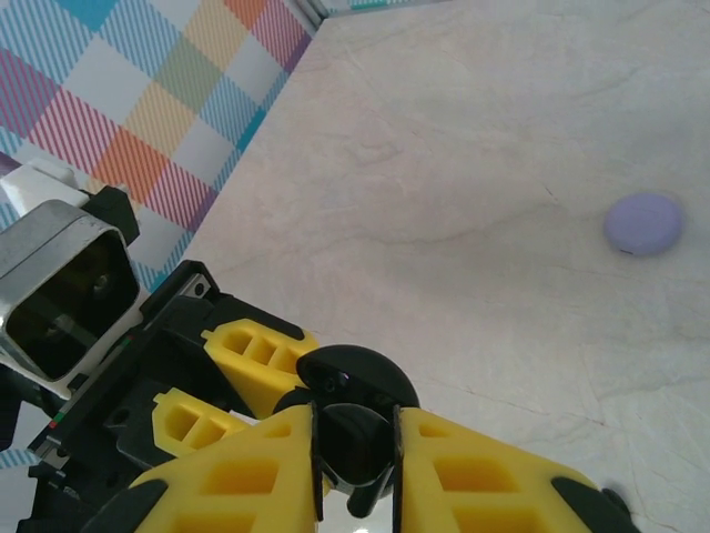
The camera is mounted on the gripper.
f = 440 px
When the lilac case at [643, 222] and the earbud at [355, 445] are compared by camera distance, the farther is the lilac case.
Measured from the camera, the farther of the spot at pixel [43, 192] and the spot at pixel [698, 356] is the spot at pixel [698, 356].
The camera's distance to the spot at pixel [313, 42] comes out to 760mm.
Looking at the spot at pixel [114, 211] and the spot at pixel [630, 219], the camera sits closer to the spot at pixel [114, 211].
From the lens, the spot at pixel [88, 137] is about 629mm away.
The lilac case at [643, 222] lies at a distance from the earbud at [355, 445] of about 332mm.
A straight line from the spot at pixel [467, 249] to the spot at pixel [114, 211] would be 336mm long.
